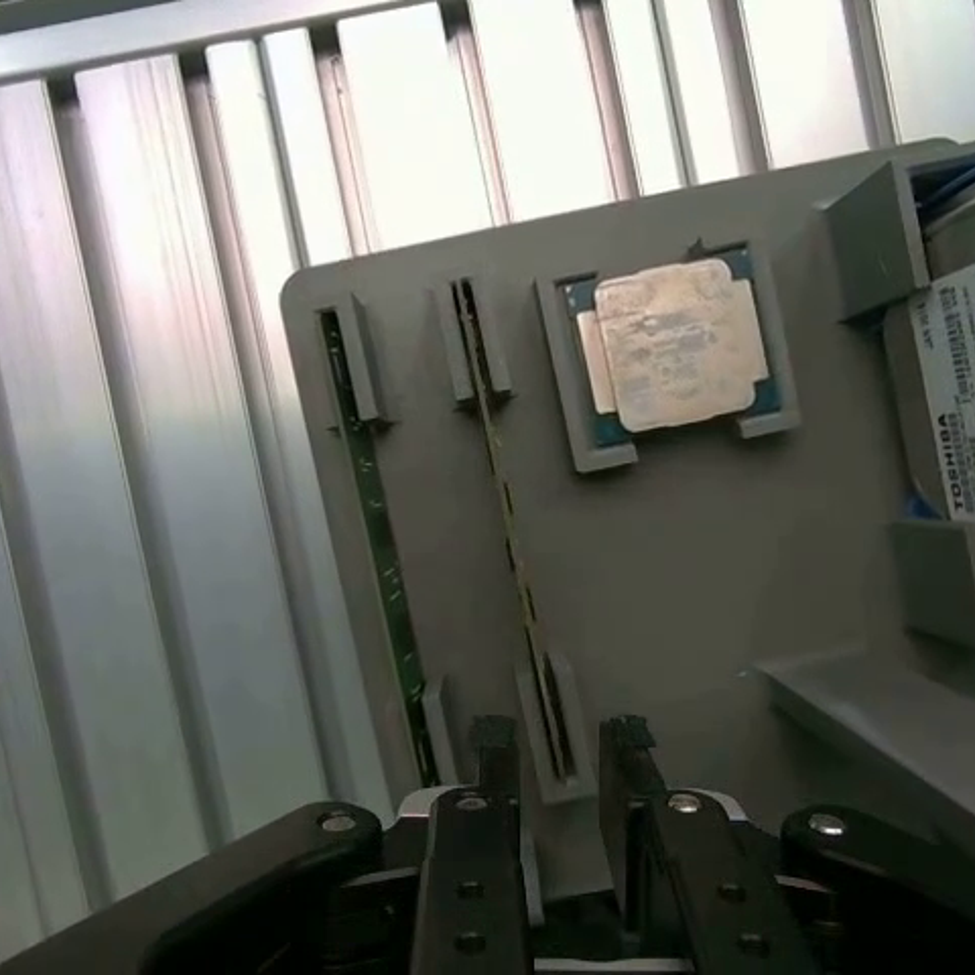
Input: If this photo were rotated 90 degrees clockwise, would the ram be below or above the processor? Answer in JSON.
Output: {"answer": "above"}
Input: Knock the ram into the processor: which way does the processor go on camera, right or left? Answer in JSON.
Output: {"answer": "right"}
